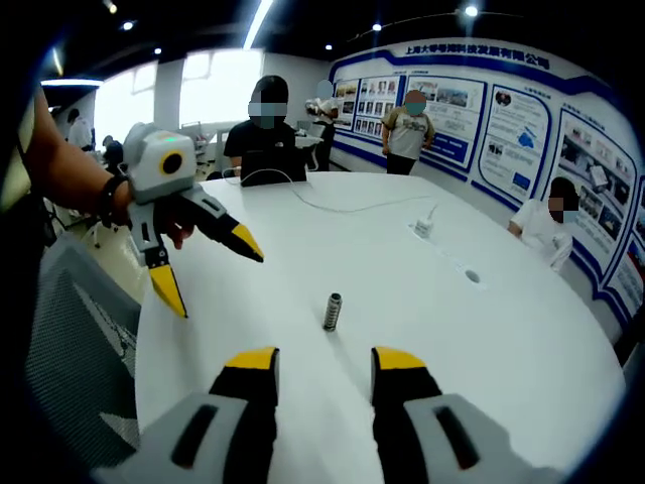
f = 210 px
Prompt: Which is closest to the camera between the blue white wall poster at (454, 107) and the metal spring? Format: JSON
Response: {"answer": "metal spring"}

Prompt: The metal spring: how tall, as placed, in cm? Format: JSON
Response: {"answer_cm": 5.8}

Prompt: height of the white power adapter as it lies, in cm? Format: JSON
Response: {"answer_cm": 4.3}

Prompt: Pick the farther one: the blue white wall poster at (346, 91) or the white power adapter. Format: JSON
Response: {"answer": "blue white wall poster"}

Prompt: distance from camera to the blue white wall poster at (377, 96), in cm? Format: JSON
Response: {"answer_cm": 264.9}

